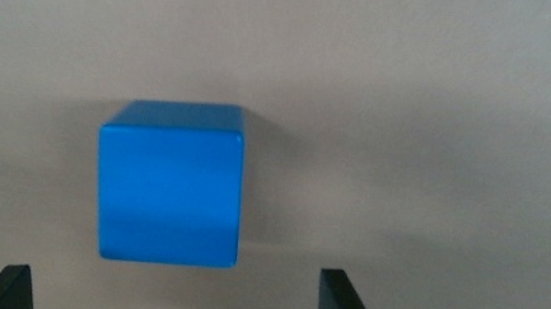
(1) Need to align with the blue block: what's my horizontal and vertical correction (mm)? Roughly is fine.
Solution: 2 mm to the left; 42 mm up
